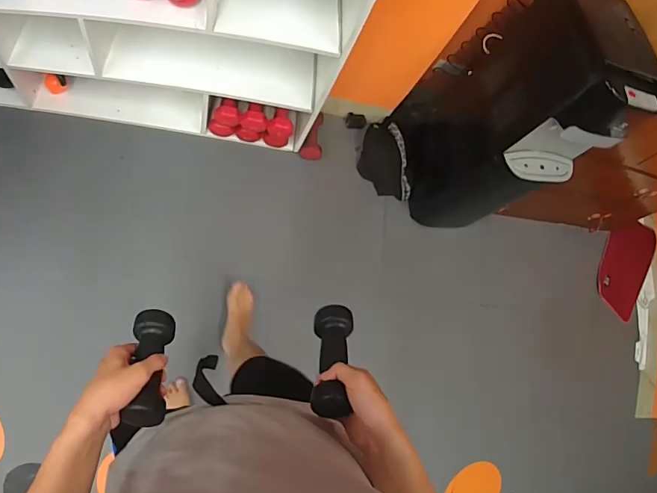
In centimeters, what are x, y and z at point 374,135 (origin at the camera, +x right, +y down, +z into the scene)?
(19.4, -43.2, 181.0)

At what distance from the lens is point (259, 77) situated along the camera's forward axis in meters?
1.392

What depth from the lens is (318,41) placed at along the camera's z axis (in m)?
1.117

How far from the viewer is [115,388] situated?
1.384 ft

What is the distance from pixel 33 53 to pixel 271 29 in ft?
2.636

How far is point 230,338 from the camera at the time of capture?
4.753ft

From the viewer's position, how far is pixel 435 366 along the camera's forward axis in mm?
2191

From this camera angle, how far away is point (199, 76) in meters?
1.333

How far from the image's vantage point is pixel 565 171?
1316mm

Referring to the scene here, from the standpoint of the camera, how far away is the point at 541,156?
1250 millimetres

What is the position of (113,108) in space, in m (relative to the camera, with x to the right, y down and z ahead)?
(-0.807, -0.527, 1.554)

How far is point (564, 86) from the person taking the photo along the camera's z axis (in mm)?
964

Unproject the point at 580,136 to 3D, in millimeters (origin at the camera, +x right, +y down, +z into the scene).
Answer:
(806, -293, 1242)

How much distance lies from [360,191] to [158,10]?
1028mm

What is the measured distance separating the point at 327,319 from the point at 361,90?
1438 millimetres
